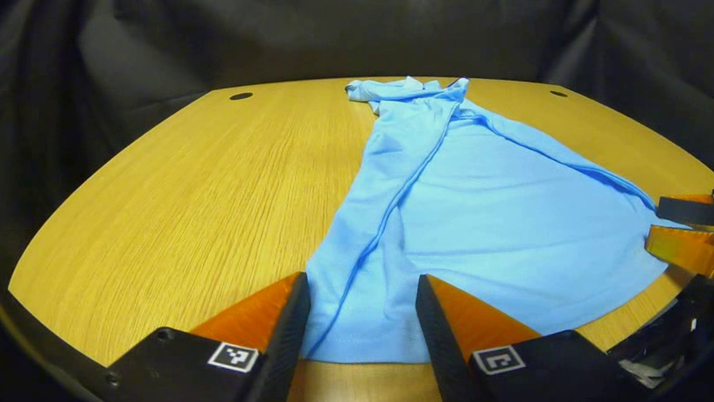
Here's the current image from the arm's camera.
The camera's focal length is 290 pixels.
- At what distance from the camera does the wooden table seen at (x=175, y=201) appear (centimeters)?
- Around 23.5 centimeters
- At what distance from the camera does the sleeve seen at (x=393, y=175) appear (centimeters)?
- Around 25.0 centimeters
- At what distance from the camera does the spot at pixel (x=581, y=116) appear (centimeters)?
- Around 41.9 centimeters
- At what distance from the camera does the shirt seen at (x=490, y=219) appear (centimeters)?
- Around 20.2 centimeters
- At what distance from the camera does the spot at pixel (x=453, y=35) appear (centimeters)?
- Around 57.3 centimeters
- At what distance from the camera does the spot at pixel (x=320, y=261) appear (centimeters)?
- Around 17.4 centimeters
